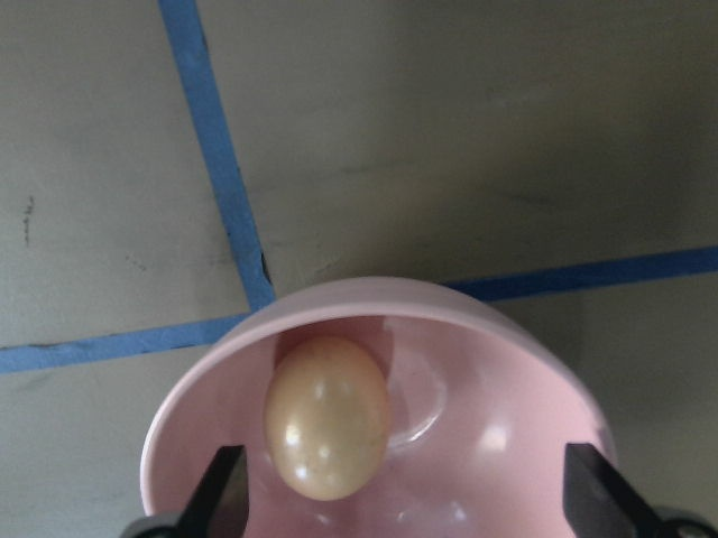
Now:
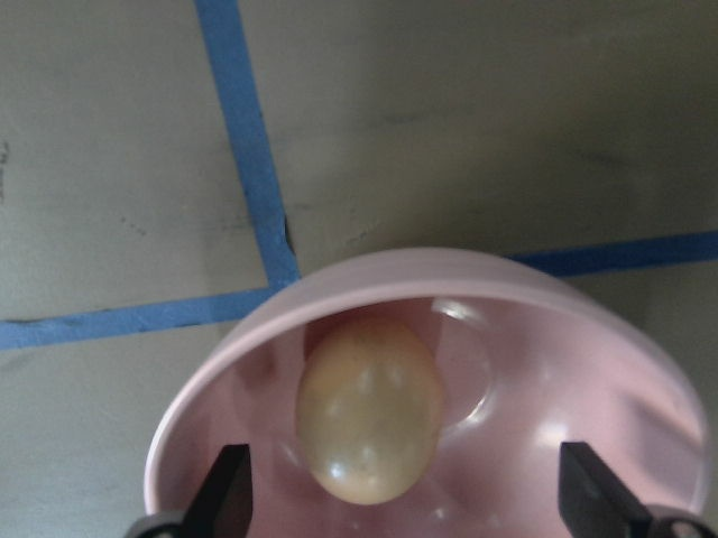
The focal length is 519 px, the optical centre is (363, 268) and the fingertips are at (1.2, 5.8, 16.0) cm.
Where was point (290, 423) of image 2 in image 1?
[264, 431]
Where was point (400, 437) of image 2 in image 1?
[352, 439]
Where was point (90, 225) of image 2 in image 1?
[99, 263]
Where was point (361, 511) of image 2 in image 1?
[325, 506]
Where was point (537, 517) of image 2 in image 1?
[488, 514]
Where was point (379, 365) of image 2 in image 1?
[333, 376]
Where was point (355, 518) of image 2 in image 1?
[321, 513]
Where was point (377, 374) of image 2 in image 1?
[331, 384]
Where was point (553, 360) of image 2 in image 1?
[490, 375]
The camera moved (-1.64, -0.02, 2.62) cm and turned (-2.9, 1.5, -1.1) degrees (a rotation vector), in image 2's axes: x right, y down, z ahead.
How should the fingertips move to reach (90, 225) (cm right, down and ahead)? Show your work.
Match in image 1: (99, 263)
Lens distortion: small
Corrected for the turn = (99, 263) rotated by (2.9, -1.5, 1.1) degrees = (82, 231)
Parallax in x = 82 − 90 = -8 px, too small to triangulate
Estimated depth ≈ 14.9 cm
Right of the camera = (x − centre x) × depth / focal length = (90 − 363) × 14.9 / 519 = -7.8 cm
Down from the camera = (y − centre y) × depth / focal length = (225 − 268) × 14.9 / 519 = -1.2 cm
Offset = (right, down, depth) − fingertips = (-7.8, -1.2, 14.9) − (1.2, 5.8, 16.0) = (-9.0, -7.0, -1.1) cm
Is that point where the fingertips would close? no
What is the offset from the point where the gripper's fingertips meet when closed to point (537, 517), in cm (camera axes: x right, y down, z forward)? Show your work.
Match in image 1: (488, 514)
Lens distortion: small
Corrected for the turn = (488, 514) rotated by (2.9, -1.5, 1.1) degrees = (467, 483)
Parallax in x = 467 − 537 = -70 px
Pixels from centre = 467 − 363 = 104 px
Depth = (focal length × move right − pixels from centre × move ahead) / parallax = (519 × (-1.64) − 104 × 2.62) / (-70) = (-851.16 − 272.48) / (-70) = -1123.64 / (-70) = 16.1 cm
Right of the camera = (x − centre x) × depth / focal length = (537 − 363) × 16.1 / 519 = 5.4 cm
Down from the camera = (y − centre y) × depth / focal length = (517 − 268) × 16.1 / 519 = 7.7 cm
Offset = (right, down, depth) − fingertips = (5.4, 7.7, 16.1) − (1.2, 5.8, 16.0) = (4.2, 1.9, 0.1) cm
Is that point where the fingertips would close? no
